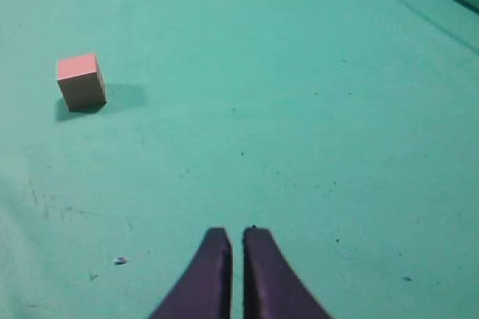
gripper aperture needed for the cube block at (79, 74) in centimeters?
3.2
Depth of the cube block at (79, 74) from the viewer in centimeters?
39.1
